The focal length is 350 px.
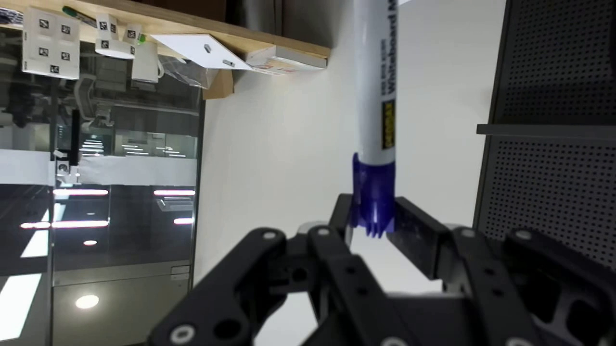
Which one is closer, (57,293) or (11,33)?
(11,33)

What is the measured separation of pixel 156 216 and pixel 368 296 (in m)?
2.855

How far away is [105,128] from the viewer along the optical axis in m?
2.491

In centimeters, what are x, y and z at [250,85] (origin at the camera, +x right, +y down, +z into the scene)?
(-31.2, -47.3, 185.8)

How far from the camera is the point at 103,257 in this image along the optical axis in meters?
2.550

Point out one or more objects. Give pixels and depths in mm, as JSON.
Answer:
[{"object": "marker", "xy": [377, 92], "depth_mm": 131}]

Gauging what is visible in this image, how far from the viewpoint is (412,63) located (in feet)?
2.993

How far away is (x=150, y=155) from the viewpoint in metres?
2.622

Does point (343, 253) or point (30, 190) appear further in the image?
point (30, 190)

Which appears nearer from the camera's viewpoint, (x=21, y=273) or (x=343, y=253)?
(x=343, y=253)

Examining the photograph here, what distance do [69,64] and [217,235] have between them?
1480 millimetres

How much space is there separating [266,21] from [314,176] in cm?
75.6

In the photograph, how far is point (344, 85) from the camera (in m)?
1.163

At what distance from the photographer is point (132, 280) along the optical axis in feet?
8.669

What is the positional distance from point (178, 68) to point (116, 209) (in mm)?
1175

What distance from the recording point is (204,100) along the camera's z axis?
8.821 ft

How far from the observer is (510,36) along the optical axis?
673 mm

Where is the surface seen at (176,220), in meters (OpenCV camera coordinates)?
(-1.033, 0.356, 2.735)
